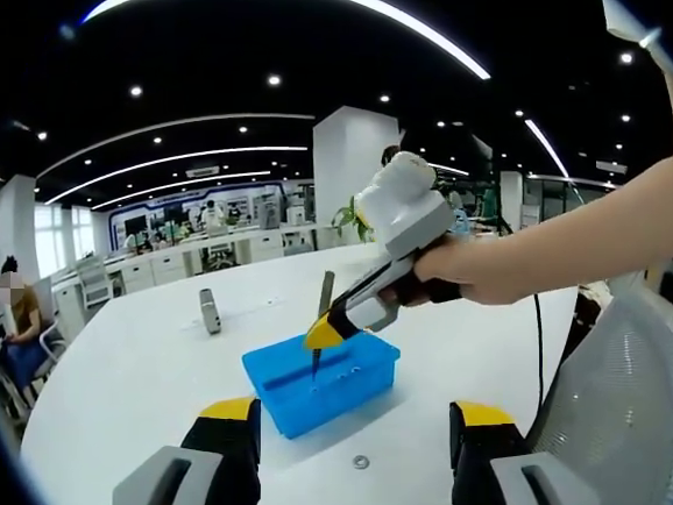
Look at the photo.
Seen from the camera, the container located at <356, 371> lies at a depth of 0.232 m.
In this image, the depth of the spot at pixel <417, 397> is roughly 0.246 m.
Between the spot at pixel <417, 397> and the container located at <356, 371>, the distance is 0.092 m.
Along the camera's viewing axis, the spot at pixel <327, 371> is 0.312 m out.
Between the spot at pixel <327, 371> and the spot at pixel <278, 178>, the distance is 5.408 m.
The spot at pixel <246, 389> sits 0.282 m from the camera.
Relative to the camera, the spot at pixel <278, 178> sits at a depth of 5.235 m.
